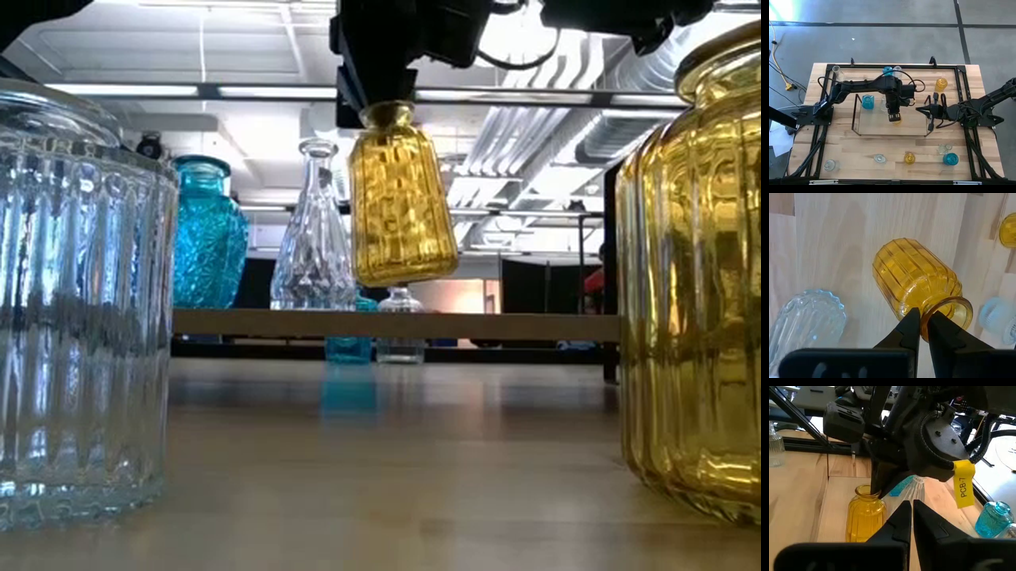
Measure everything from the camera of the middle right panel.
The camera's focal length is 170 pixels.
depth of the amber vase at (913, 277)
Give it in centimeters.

About 11.6 cm

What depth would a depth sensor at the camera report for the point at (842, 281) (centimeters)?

About 21.4 cm

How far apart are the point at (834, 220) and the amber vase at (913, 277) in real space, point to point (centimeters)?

About 13.0 cm

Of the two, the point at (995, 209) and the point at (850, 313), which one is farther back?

The point at (995, 209)

